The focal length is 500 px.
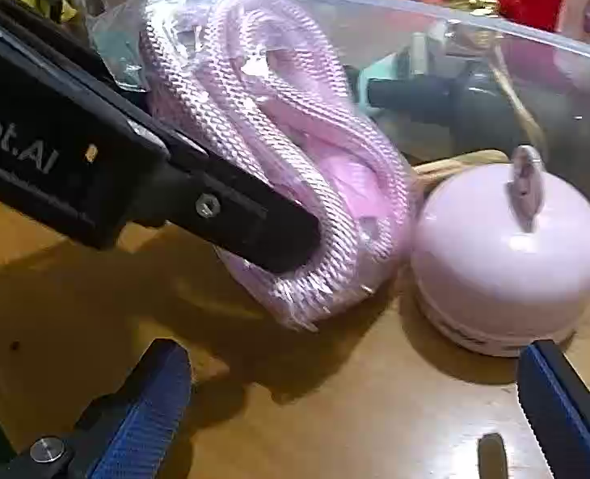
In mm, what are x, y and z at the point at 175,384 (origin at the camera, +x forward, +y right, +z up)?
(107, -27, -32)

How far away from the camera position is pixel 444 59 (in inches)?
6.77

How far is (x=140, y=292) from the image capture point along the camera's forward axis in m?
0.18

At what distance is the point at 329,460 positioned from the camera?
12.7 centimetres

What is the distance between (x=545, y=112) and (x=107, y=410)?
163mm

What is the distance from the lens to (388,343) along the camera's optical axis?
151 millimetres

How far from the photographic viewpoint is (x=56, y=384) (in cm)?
15.3

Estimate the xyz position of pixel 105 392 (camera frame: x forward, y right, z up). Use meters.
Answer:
(0.149, -0.062, -0.049)

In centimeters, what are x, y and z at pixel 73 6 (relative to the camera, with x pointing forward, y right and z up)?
(147.7, -78.5, 78.6)

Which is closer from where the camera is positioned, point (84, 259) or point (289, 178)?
point (289, 178)

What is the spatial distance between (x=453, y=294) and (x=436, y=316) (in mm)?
15

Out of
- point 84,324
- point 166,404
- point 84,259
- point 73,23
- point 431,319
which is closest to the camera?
point 166,404

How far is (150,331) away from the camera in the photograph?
0.542ft

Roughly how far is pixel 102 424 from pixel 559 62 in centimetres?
16.4

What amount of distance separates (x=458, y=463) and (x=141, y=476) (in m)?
0.08

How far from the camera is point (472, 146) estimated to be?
190mm

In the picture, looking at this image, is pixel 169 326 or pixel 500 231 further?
pixel 169 326

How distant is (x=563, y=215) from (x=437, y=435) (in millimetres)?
72

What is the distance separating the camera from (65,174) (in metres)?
0.07

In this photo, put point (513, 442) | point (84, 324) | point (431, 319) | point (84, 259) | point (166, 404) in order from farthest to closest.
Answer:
point (84, 259)
point (84, 324)
point (431, 319)
point (513, 442)
point (166, 404)

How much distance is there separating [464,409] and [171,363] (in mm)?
82

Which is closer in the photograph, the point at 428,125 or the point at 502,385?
the point at 502,385

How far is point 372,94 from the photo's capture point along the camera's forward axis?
0.21m
